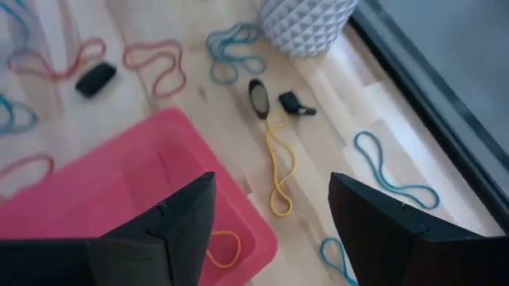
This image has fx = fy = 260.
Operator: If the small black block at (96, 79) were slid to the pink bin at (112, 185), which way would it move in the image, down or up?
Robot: down
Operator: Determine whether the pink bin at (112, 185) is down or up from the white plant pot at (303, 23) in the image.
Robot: down
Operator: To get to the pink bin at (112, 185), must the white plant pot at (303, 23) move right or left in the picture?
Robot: left
